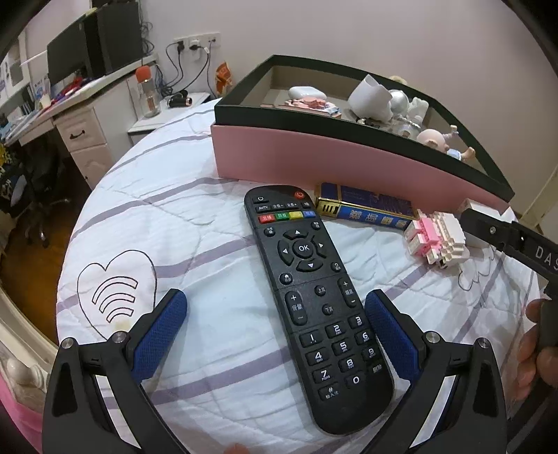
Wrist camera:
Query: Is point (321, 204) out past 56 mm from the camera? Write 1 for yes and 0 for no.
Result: 1
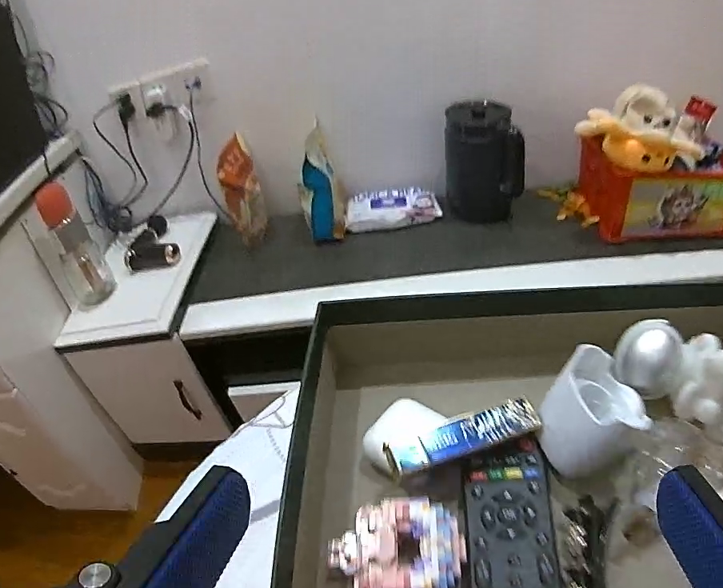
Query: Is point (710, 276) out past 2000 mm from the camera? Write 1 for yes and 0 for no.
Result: 0
